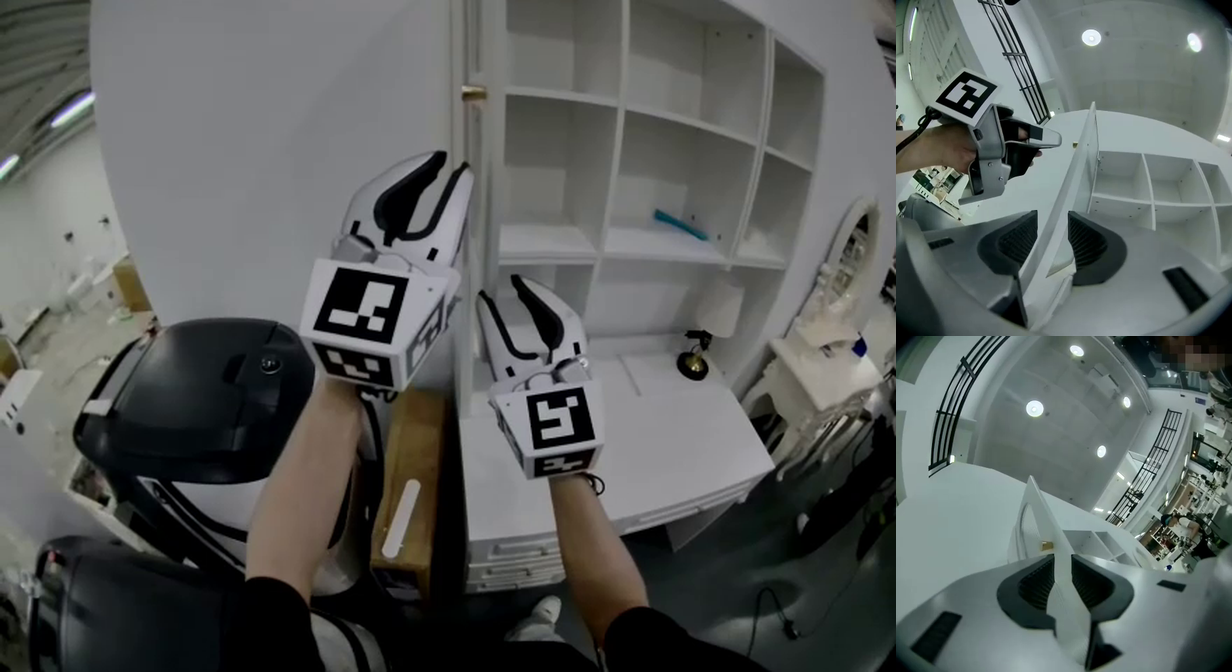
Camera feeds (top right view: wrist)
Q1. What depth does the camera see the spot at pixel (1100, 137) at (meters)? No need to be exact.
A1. It's roughly 1.17 m from the lens.

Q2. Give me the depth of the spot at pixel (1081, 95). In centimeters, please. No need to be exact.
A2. It's roughly 404 cm from the lens.

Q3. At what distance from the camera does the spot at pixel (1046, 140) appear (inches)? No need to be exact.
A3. Estimated at 6 in.

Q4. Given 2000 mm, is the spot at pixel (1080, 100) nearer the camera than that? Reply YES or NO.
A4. NO

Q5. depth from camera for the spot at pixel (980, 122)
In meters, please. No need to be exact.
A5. Roughly 0.09 m.

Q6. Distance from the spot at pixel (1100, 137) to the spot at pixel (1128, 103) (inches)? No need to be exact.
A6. About 163 in apart.

